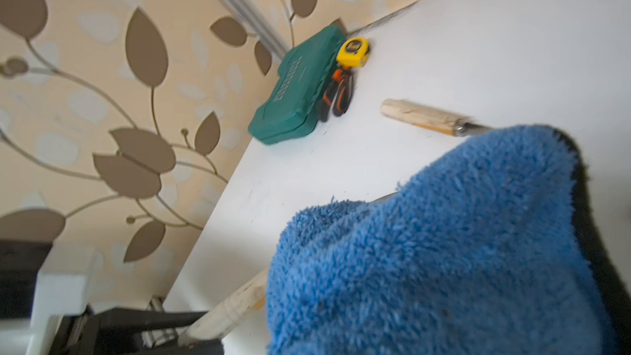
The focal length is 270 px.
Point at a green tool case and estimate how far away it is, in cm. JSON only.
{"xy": [285, 118], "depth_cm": 50.6}
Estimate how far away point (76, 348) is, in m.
0.191
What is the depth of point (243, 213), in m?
0.560
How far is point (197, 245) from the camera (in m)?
0.643
